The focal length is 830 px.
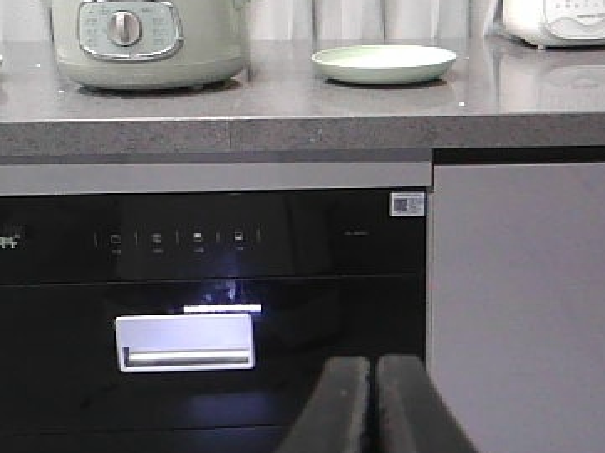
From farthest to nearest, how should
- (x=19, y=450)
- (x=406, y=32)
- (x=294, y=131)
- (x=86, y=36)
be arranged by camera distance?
(x=406, y=32), (x=19, y=450), (x=86, y=36), (x=294, y=131)

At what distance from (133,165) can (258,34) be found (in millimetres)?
655

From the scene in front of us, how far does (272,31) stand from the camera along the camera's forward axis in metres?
1.54

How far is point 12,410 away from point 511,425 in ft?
2.07

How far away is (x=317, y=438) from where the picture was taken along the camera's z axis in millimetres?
93

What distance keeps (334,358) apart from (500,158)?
1.064 ft

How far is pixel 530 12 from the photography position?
4.315 ft

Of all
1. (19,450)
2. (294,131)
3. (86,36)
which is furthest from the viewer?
(19,450)

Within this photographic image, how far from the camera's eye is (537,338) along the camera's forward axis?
3.333 feet

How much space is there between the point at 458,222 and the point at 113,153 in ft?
1.31

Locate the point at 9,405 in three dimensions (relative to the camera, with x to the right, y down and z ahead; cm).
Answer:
(-36.3, 22.3, 108.7)

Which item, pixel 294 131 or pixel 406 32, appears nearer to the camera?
pixel 294 131

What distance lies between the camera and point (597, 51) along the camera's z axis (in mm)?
1314

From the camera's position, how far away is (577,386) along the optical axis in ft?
3.40

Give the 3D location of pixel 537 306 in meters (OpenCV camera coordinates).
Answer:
(0.286, 0.098, 1.000)

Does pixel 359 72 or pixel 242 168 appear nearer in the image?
pixel 242 168

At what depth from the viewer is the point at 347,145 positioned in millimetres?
932

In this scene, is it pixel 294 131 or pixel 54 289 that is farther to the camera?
pixel 54 289

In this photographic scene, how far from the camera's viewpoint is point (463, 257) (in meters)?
0.98

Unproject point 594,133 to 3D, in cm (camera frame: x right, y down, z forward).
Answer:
(32.7, -10.4, 91.1)

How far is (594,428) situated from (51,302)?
2.290 feet

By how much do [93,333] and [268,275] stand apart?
228 millimetres

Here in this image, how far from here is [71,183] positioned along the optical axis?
976mm
